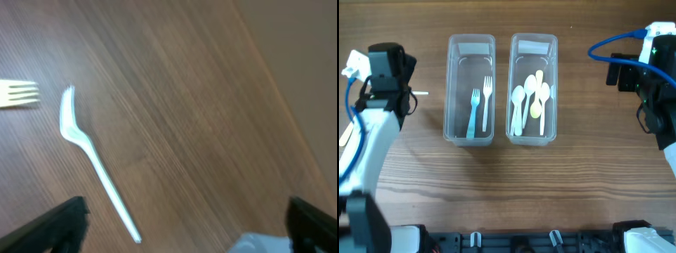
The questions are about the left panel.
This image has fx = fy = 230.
**Say the move that gets the fingers lined up with the cream fork seen at (1,93). (in metres) No need to be exact. Use a full sentence.**
For the TCP to aim directly at the cream fork seen at (1,93), the required in-plane correction is 0.17 meters left and 0.01 meters up.

**Measure how far the white plastic utensil seen at (99,169) is from the gripper's fingertips. (in metres) No need to be exact. Use a full sentence.**
Measured at the fingertips, my distance to the white plastic utensil seen at (99,169) is 0.16 meters.

**how much further does the gripper need to advance to be level with the cream fork seen at (1,93)
(in metres) No need to be exact. Use a full sentence.**
Moving straight along its axis, the tool tip reaches the level of the cream fork seen at (1,93) after 0.12 meters.

